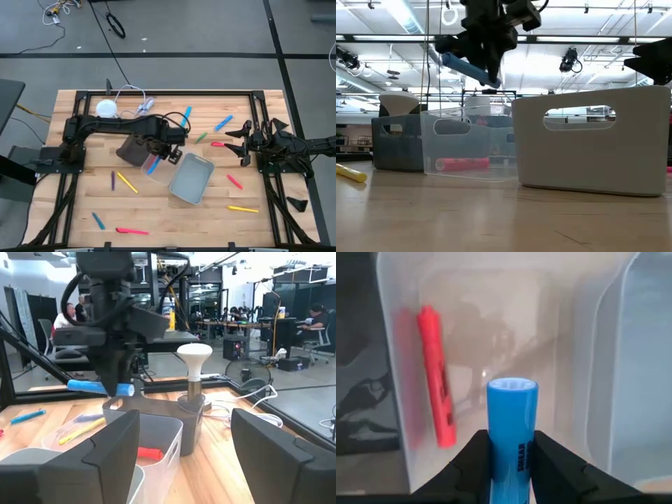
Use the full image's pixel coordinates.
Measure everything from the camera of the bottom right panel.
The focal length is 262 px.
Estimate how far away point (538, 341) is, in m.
0.237
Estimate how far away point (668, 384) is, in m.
0.265
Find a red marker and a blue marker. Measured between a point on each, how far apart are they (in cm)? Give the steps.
Red marker: pixel (436, 374), depth ≈ 21.5 cm
Blue marker: pixel (509, 445), depth ≈ 9.0 cm
Offset across the image ≈ 6.2 cm
Depth offset = 21.5 - 9.0 = 12.5 cm
Total distance = √(offset across the image² + depth offset²) = √(6.2² + 12.5²) = 14.0 cm
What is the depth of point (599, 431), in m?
0.195
